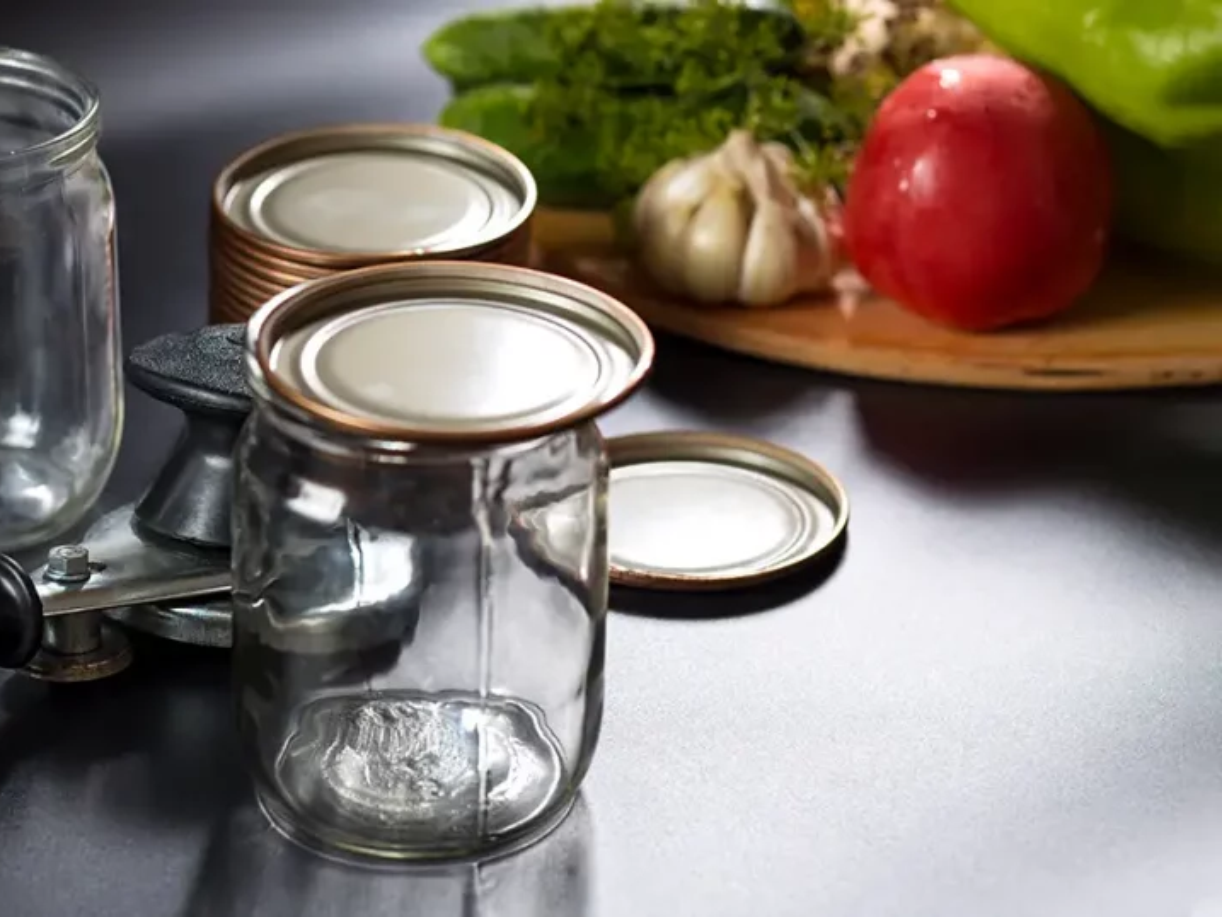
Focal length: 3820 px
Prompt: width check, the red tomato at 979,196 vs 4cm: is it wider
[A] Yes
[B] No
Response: A

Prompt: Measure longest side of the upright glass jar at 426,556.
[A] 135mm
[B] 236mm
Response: A

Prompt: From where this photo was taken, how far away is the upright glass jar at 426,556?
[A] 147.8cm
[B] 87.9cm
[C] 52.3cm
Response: B

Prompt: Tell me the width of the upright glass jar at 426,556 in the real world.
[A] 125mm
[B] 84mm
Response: B

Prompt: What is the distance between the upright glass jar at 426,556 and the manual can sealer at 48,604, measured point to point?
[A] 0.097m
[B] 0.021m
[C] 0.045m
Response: A

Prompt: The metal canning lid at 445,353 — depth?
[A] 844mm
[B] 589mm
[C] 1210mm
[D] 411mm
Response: A

